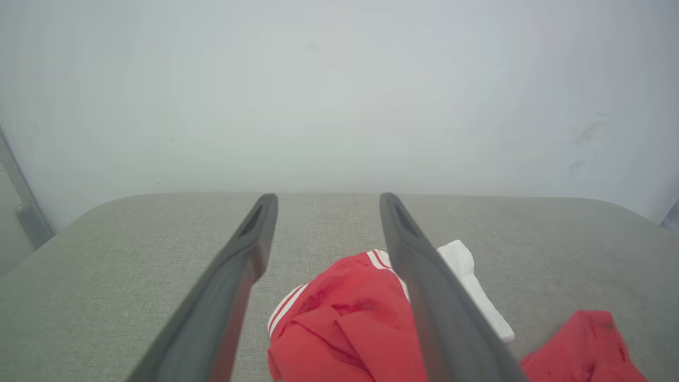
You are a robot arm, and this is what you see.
- Compute the norm of the vector from the red cloth @ (339, 323) to point (437, 310). (in millimetres) Answer in JSON.
- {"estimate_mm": 154}
- Estimate how far from the lens the red cloth @ (339, 323) is. (in millimetres) Answer in JSON.
- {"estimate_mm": 193}
- Find the depth of point (183, 191). (in millimetres) Answer in JSON.
- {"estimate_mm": 643}
- Please determine whether point (574, 284) is closer to the camera than point (509, 187). Answer in JSON.
- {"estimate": true}
- Is point (478, 270) further away from the camera than point (233, 197)? Answer in JSON.
- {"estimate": false}
- please estimate depth for point (203, 29)
(in millimetres) Answer in JSON.
- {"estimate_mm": 492}
